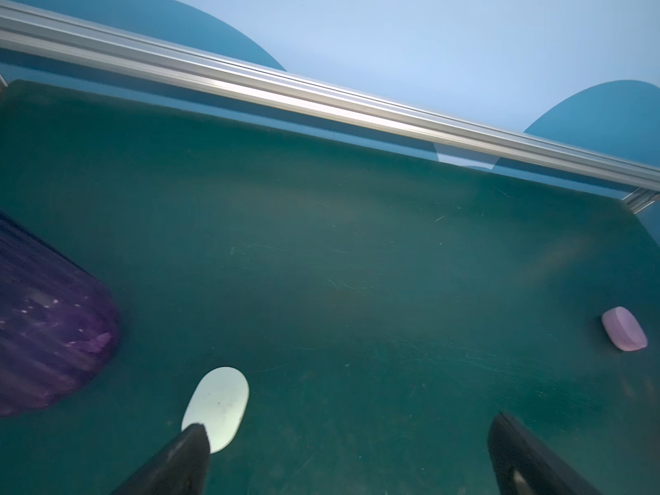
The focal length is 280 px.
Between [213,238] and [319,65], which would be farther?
[319,65]

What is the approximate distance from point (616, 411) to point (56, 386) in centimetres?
57.8

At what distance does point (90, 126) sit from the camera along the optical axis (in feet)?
1.175

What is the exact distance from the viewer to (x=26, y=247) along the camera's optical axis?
0.588 ft

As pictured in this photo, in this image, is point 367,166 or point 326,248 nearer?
point 326,248

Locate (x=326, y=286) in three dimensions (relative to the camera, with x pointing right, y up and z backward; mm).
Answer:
(-3, -43, -316)

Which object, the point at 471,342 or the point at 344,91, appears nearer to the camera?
the point at 471,342

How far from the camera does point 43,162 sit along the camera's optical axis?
31.7cm

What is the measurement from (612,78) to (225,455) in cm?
67.3

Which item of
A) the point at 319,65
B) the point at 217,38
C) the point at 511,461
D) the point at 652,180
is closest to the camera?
the point at 511,461

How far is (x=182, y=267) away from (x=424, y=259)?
292 mm

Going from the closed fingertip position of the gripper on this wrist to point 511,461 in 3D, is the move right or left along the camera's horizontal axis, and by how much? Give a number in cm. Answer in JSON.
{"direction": "right", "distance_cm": 5.3}

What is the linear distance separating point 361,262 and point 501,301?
206mm

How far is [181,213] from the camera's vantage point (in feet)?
1.059

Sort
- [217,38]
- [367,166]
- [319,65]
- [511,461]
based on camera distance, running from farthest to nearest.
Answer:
1. [367,166]
2. [319,65]
3. [217,38]
4. [511,461]

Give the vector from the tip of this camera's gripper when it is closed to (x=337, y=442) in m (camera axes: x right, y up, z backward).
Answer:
(0.002, -0.104, -0.143)

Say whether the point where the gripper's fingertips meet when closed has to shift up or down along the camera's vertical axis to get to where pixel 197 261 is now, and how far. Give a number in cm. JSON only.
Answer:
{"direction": "up", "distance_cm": 4.3}

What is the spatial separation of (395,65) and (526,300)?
1.194 ft

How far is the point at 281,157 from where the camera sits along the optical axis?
0.412 meters

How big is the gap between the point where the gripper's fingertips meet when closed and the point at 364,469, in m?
0.185

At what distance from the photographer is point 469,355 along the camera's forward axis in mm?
311

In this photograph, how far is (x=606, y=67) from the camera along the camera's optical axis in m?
0.403

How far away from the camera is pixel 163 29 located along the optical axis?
0.349 metres

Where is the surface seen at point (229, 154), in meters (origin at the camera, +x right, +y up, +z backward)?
(-0.134, 0.115, -0.390)

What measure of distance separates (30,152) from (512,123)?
0.650 metres

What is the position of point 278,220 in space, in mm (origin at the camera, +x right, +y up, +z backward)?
(-63, 29, -350)

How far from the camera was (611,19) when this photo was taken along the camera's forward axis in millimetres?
365
